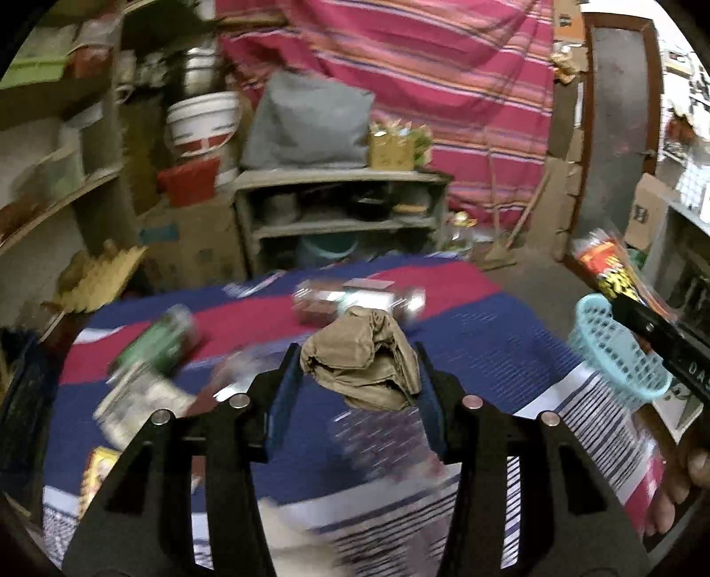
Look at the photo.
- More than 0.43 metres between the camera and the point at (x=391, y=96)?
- yes
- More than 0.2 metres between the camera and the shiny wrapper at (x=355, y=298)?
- yes
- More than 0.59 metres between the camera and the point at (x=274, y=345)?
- no
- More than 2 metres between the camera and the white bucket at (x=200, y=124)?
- no
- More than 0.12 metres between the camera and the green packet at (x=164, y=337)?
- yes
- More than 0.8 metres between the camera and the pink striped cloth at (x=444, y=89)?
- yes
